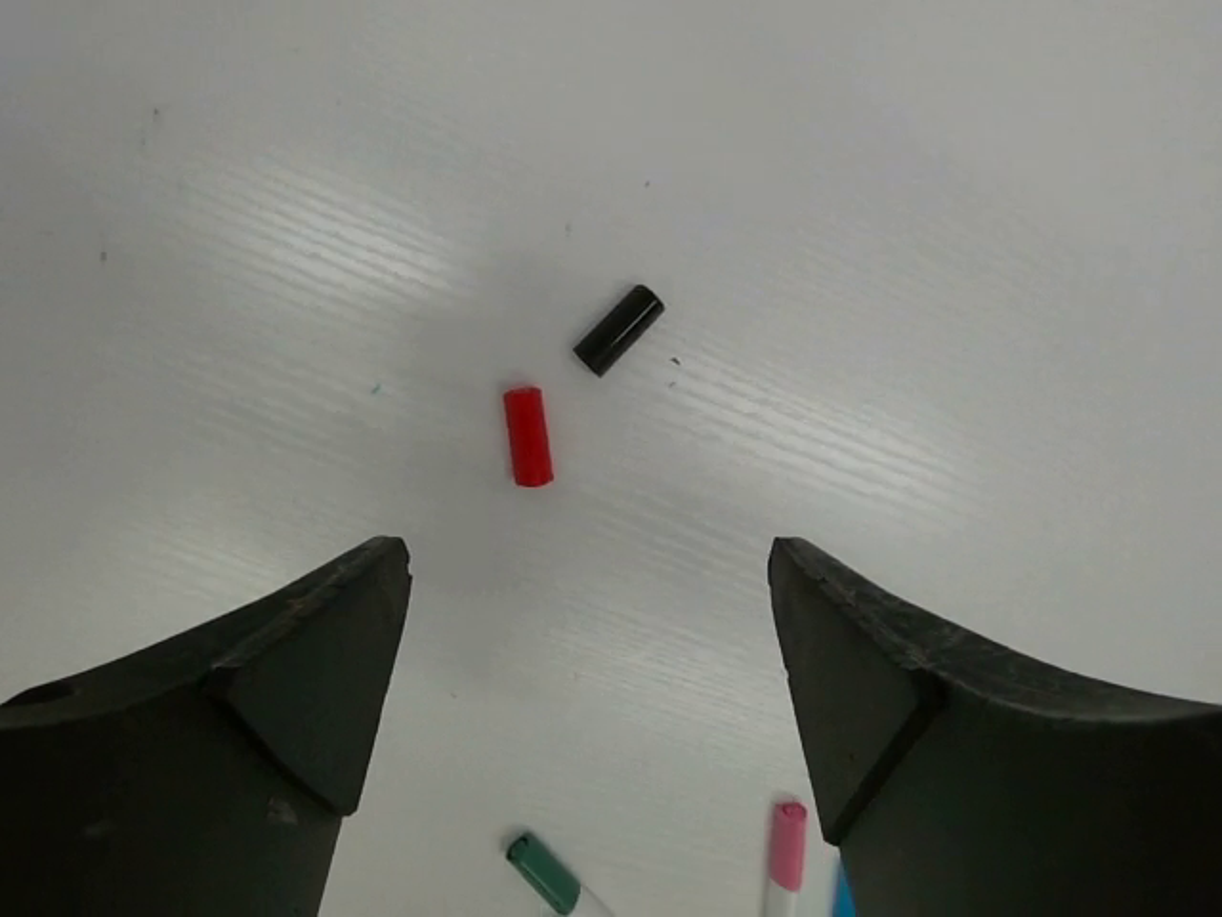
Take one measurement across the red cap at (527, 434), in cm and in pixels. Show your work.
Physical size ~ 3.2 cm
Edge pixels: (521, 388), (535, 486)
Size in pixels = sqrt((535 - 521)**2 + (486 - 388)**2) = 99 px
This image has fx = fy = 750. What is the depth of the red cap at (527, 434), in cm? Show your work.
Distance from the camera = focal length * physical size / size in pixels = 750 * 3.2 / 99 = 24.2 cm
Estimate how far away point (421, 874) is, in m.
0.263
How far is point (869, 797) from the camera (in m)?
0.094
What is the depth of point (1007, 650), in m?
0.086
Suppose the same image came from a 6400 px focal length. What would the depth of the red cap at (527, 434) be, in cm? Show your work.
Distance from the camera = focal length * physical size / size in pixels = 6400 * 3.2 / 99 = 206.9 cm
